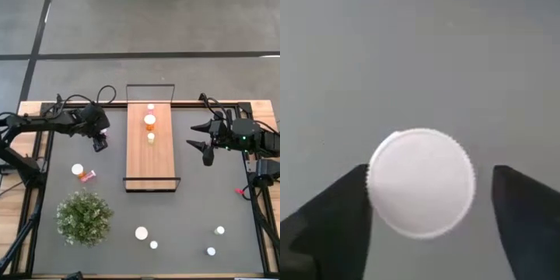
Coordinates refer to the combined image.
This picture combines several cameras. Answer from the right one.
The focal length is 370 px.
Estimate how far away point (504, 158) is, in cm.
14.6
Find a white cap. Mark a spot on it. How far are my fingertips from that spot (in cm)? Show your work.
Where the fingertips would meet: pixel (434, 180), depth ≈ 11.0 cm
White cap: pixel (421, 182), depth ≈ 8.5 cm
Forward = object depth − fingertip depth = 8.5 − 11.0 = -2.5 cm
Right of the fingertips ≈ -0.5 cm
Down from the fingertips ≈ -0.4 cm
Distance = √(forward² + right² + down²) = √((-2.5)² + (-0.5)² + (-0.4)²) = 2.6 cm
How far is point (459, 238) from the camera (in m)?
0.146
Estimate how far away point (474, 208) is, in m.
0.147
